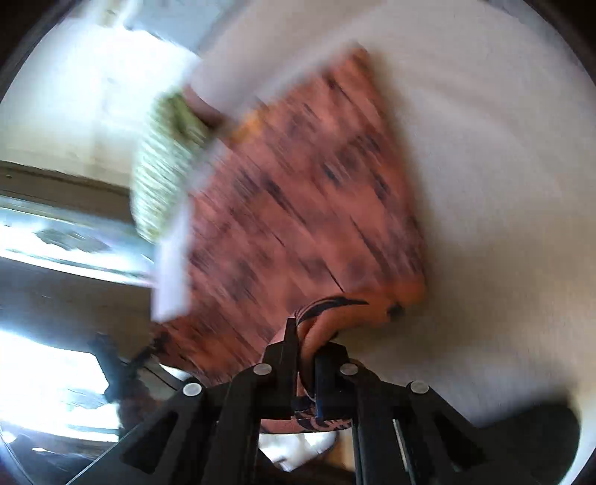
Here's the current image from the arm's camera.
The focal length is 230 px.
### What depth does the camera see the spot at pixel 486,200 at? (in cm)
12.5

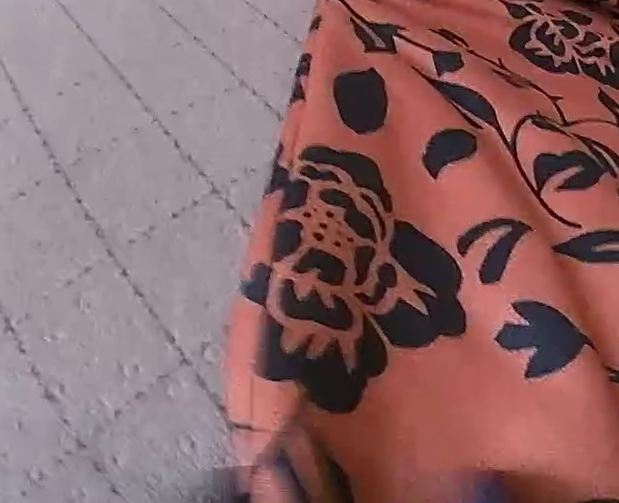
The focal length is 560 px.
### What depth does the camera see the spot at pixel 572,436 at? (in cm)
9.2

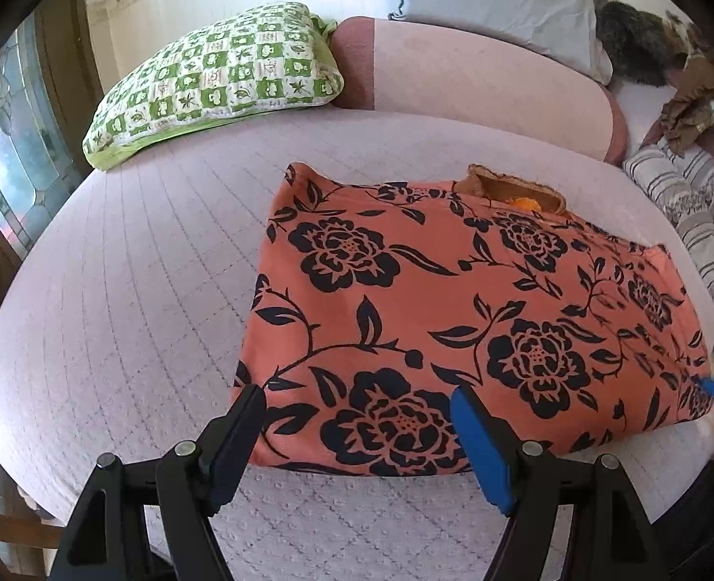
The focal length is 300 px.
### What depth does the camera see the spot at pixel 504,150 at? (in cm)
46.8

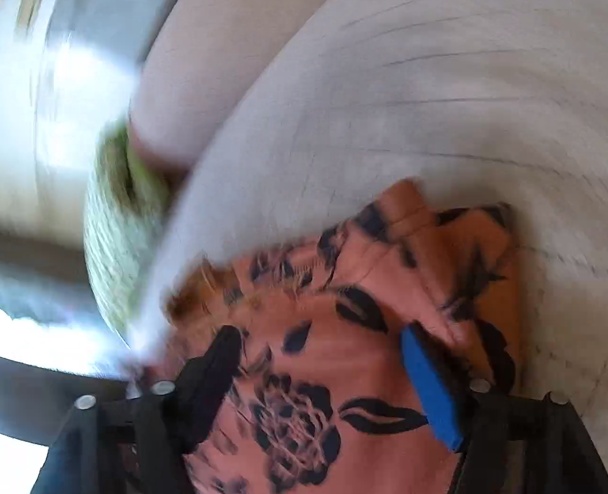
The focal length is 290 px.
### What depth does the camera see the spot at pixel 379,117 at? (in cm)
16.3

